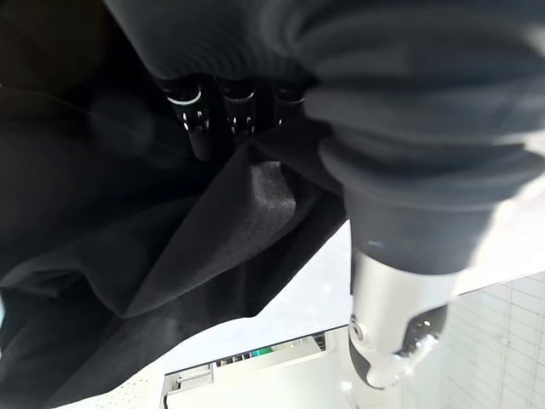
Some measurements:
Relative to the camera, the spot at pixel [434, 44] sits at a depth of 44 mm.
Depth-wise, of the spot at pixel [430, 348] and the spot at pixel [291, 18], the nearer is the spot at pixel [291, 18].
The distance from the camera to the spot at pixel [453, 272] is 63 mm.
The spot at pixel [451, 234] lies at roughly 55 mm from the camera.
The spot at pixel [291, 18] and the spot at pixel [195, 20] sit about 23 mm from each other.
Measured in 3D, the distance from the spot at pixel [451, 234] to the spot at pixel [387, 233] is 12 mm.
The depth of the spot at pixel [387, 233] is 60 mm.
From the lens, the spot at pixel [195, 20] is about 61 mm away.
